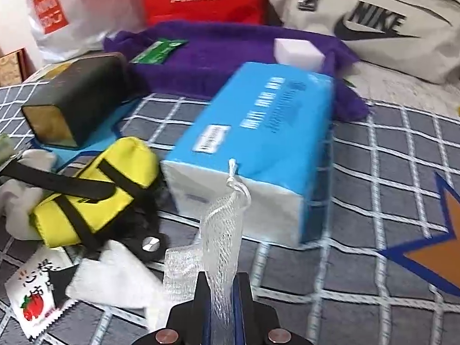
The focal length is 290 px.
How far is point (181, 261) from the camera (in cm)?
14.3
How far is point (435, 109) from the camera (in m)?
0.287
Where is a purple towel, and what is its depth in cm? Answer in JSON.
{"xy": [217, 48], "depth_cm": 40.8}
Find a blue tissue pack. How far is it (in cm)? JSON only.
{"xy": [269, 117], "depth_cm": 18.0}
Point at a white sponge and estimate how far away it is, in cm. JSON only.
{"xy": [295, 52], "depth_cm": 30.2}
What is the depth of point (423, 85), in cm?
33.6
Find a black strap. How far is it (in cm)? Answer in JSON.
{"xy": [94, 190], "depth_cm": 20.4}
